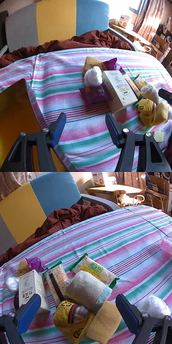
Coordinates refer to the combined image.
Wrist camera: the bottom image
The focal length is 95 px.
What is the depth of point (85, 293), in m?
0.147
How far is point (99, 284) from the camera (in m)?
0.150
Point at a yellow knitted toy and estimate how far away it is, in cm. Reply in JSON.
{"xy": [71, 319], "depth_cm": 13.4}
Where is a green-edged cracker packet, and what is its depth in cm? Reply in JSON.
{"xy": [95, 270], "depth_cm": 20.4}
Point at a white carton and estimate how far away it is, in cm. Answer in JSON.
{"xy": [32, 288], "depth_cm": 18.1}
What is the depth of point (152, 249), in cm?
21.0
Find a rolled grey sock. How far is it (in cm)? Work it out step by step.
Location: (87, 288)
Edge pixels: (77, 303), (95, 277)
Span in pixels = √((95 - 77)² + (303 - 277)²) = 32 px
Real span ≈ 5.3 cm
Depth = focal length × real span / span in pixels = 95 × 5.3 / 32 = 15.7 cm
